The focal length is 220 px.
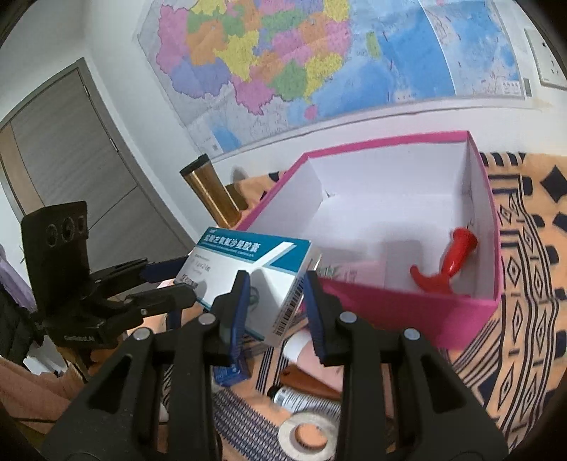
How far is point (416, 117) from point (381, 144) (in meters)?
0.08

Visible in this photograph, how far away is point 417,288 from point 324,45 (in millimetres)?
385

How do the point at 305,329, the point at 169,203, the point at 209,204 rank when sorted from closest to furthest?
the point at 305,329
the point at 209,204
the point at 169,203

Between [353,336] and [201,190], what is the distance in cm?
51.4

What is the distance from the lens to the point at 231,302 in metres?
0.09

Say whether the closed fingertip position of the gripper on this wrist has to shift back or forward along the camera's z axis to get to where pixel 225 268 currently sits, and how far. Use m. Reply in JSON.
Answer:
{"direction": "forward", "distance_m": 0.023}

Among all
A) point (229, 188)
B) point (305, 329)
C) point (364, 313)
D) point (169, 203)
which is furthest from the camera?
point (169, 203)

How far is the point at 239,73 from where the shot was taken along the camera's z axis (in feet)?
1.34

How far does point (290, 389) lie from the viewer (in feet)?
0.56

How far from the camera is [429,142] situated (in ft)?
0.77

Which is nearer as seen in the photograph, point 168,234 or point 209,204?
point 209,204

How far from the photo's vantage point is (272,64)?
1.150 ft

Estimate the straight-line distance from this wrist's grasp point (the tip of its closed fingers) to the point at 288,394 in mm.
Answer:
134

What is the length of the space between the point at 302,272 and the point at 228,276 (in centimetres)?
5.4

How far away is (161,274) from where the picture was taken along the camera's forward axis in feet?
0.61

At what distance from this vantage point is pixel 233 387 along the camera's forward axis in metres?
0.21

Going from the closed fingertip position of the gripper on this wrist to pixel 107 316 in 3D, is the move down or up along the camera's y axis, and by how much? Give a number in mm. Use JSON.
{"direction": "down", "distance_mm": 30}

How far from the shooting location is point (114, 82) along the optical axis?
2.645 ft

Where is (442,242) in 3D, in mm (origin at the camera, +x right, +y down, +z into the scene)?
(216, 24, 220)

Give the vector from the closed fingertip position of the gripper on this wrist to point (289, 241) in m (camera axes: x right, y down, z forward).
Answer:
(0.008, -0.025, 0.008)

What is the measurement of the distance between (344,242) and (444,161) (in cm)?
19.9

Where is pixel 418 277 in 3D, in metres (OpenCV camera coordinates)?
(0.161, 0.061, 0.202)

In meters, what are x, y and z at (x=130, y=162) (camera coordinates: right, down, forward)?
(-0.955, -0.397, 1.176)

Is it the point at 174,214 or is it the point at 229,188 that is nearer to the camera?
the point at 229,188

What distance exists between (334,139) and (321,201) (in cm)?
12.7

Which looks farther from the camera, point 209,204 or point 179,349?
point 209,204

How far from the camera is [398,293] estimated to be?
11.8cm
